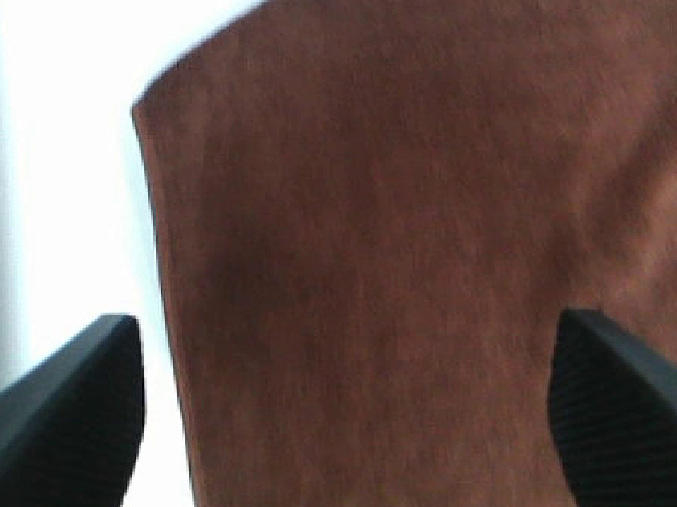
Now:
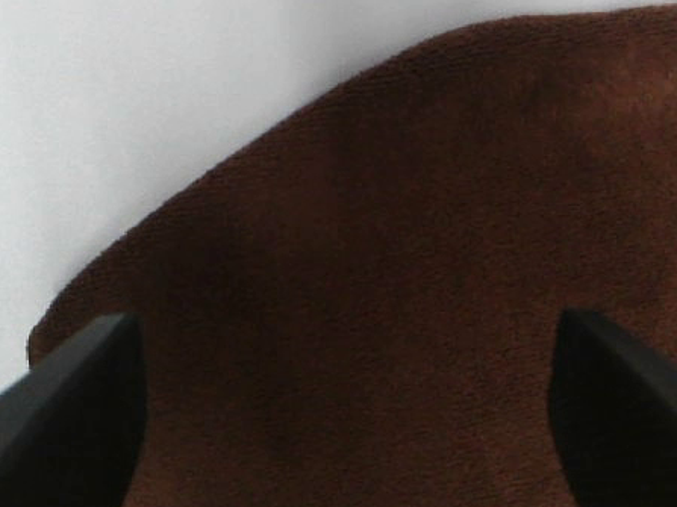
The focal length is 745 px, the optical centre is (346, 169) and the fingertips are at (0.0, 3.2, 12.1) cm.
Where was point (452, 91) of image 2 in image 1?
out of view
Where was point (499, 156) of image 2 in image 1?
[473, 7]
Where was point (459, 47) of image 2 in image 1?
out of view
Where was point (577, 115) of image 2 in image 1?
out of view
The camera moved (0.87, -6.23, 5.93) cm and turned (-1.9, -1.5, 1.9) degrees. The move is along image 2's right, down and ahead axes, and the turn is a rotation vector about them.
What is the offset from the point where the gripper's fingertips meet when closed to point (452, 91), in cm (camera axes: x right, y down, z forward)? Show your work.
In image 1: out of view, so can't triangulate
Depth by eye ≈ 18.7 cm
Right of the camera = (x − centre x) × depth ÷ focal length = (452 − 346) × 18.7 ÷ 745 = 2.7 cm
Down from the camera = (y − centre y) × depth ÷ focal length = (91 − 169) × 18.7 ÷ 745 = -2.0 cm
From the fingertips = (right, down, depth) − fingertips = (2.7, -2.0, 18.7) − (0.0, 3.2, 12.1) = (2.7, -5.2, 6.6) cm
Between the fingers? no
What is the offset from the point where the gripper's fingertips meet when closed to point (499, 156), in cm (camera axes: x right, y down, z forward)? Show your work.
In image 1: (473, 7)
Lens distortion: small
Corrected for the turn = (473, 7) rotated by (1.9, 1.5, -1.9) degrees = (488, -24)
Shift in y = -24 − 156 = -180 px
Pixels from centre = -24 − 169 = -193 px
Depth = (focal length × move down − pixels from centre × move ahead) ÷ shift = (745 × (-6.23) − (-193) × 5.93) ÷ (-180) = (-4641.35 − (-1144.49)) ÷ (-180) = -3496.86 ÷ (-180) = 19.4 cm
Right of the camera = (x − centre x) × depth ÷ focal length = (499 − 346) × 19.4 ÷ 745 = 4.0 cm
Down from the camera = (y − centre y) × depth ÷ focal length = (156 − 169) × 19.4 ÷ 745 = -0.3 cm
From the fingertips = (right, down, depth) − fingertips = (4.0, -0.3, 19.4) − (0.0, 3.2, 12.1) = (4.0, -3.5, 7.3) cm
Between the fingers? no
